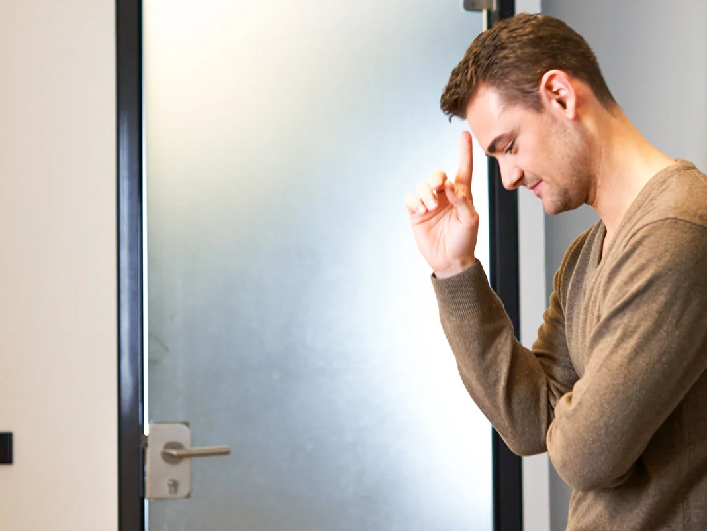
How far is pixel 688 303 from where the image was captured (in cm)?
96

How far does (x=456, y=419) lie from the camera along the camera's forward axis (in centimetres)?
212

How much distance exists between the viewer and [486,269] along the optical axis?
2166mm

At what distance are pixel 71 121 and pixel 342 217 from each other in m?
0.68

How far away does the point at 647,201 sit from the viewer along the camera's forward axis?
1.07 metres

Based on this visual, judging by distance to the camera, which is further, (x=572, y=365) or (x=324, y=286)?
(x=324, y=286)

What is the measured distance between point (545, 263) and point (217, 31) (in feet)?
3.23

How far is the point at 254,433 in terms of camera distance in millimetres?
2039

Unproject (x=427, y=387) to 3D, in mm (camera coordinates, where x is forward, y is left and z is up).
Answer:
(2111, -180, -299)

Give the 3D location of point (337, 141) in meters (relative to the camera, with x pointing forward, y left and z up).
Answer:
(2.10, 0.04, 0.30)

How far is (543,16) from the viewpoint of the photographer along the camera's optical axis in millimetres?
1200

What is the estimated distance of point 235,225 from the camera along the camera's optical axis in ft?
6.72

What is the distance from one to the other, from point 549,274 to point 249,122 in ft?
2.69

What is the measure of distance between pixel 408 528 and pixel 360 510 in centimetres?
13

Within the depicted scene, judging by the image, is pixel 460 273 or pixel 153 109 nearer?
pixel 460 273

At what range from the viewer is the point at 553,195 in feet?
3.92

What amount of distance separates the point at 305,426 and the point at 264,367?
0.17 meters

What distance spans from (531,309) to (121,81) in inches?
44.4

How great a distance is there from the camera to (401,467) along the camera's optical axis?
6.87 feet

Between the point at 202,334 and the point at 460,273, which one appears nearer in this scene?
the point at 460,273

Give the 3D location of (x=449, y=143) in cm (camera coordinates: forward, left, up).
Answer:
(215, -24, 30)
